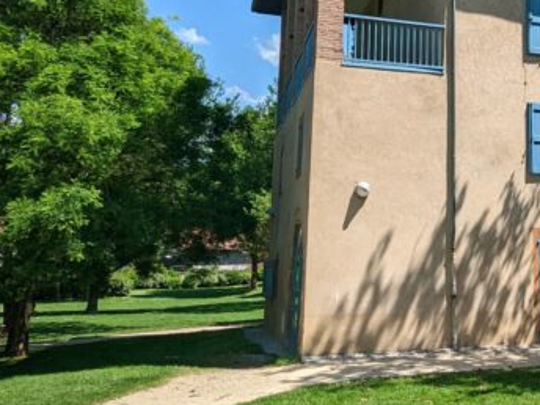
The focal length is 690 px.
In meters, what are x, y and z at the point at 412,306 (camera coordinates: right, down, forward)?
(2.72, 1.98, 13.19)

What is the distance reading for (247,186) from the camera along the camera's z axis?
1097 inches

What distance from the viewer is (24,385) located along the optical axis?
12.8 m

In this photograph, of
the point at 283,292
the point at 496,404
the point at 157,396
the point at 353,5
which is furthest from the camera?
the point at 353,5

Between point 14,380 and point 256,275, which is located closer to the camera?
point 14,380

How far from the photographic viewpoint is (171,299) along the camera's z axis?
142ft

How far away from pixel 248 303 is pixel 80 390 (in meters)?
23.3

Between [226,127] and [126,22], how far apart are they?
12.6ft

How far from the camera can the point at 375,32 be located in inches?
554

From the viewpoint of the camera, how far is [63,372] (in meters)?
14.0

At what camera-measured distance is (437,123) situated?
1342 centimetres

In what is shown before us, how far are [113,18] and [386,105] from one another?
664cm

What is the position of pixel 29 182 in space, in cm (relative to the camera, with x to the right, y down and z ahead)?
(-399, -43, 1401)

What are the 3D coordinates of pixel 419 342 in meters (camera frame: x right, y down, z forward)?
(2.86, 2.65, 13.15)

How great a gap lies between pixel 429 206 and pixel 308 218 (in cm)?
232

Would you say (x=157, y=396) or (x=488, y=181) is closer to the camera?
(x=157, y=396)

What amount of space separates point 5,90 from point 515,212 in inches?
393

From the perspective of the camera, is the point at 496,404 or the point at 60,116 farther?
the point at 60,116

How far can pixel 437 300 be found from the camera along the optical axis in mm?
13226

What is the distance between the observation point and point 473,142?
13400 millimetres

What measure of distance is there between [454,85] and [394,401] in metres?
7.16

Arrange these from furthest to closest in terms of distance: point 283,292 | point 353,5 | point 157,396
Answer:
point 353,5
point 283,292
point 157,396

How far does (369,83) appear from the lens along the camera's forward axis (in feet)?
44.0
